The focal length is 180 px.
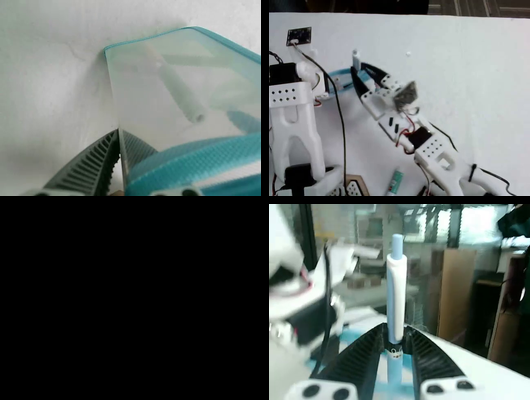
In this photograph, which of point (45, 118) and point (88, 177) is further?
point (45, 118)

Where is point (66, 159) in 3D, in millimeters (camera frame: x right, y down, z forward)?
(-95, 90, 277)

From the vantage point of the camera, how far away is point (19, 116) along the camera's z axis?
264 millimetres

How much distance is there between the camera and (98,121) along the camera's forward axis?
26.4 centimetres

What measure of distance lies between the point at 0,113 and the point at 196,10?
0.301 meters

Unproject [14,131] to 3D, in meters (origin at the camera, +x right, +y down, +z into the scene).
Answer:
(-0.168, 0.047, 0.269)

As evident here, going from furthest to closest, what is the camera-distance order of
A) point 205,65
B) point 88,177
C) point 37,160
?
point 37,160 > point 205,65 > point 88,177

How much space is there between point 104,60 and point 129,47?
39 mm

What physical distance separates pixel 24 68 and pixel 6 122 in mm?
85

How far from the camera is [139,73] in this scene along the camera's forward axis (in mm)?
220

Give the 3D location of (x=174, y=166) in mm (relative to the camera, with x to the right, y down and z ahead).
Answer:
(18, 27, 74)

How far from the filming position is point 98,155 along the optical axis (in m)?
0.105

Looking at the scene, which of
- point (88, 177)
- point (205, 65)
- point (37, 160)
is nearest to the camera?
point (88, 177)

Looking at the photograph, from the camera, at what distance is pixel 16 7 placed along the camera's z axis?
0.766 feet

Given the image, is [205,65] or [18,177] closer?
[205,65]

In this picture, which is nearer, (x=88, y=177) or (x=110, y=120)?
(x=88, y=177)

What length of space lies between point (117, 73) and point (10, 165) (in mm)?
222

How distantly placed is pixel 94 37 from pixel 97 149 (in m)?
0.175

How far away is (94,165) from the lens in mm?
96

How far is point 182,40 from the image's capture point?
0.221 meters

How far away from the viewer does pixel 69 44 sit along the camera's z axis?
9.55 inches

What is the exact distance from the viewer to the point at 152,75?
22.0cm

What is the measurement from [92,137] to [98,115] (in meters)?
0.034
